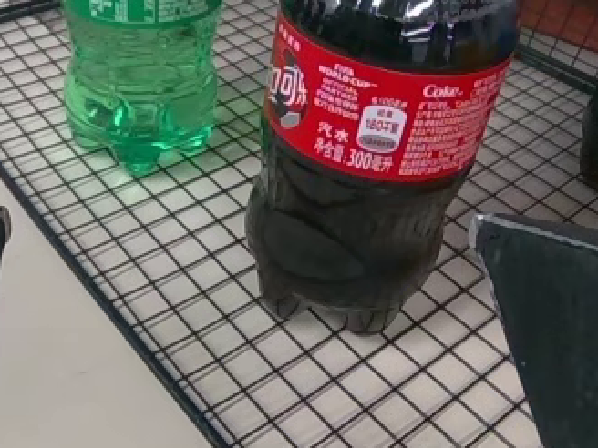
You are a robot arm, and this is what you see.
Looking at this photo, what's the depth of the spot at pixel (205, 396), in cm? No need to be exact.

22 cm, roughly.

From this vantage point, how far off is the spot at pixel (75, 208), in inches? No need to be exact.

Somewhere near 11 in.

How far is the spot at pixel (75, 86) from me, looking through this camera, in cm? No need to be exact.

Estimated at 27 cm.

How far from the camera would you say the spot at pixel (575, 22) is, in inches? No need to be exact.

16 in from the camera.

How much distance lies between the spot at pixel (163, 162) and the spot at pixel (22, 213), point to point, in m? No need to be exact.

Best guess: 0.06 m.

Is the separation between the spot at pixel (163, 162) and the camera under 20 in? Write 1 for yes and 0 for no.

1

